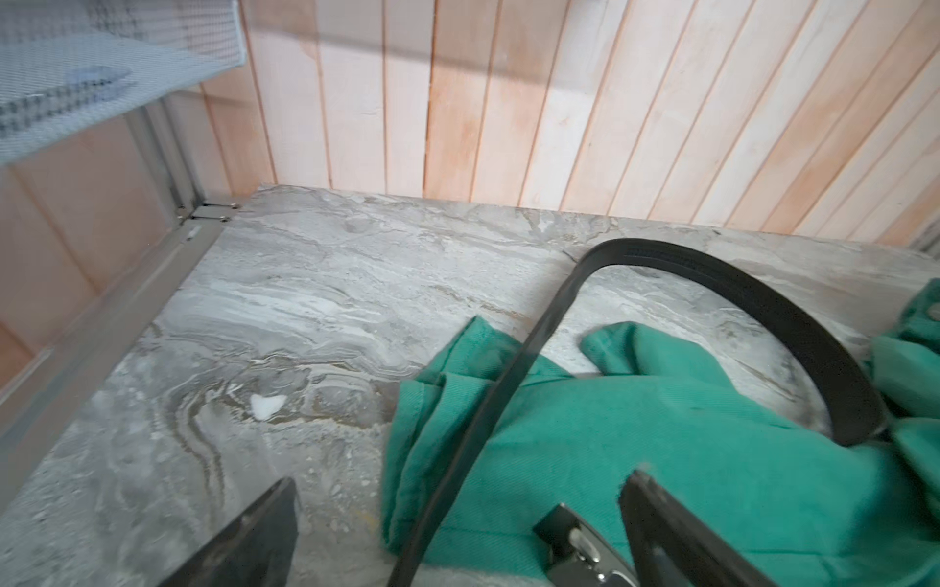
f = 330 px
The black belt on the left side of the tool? No
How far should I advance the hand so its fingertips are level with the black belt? 0.141 meters
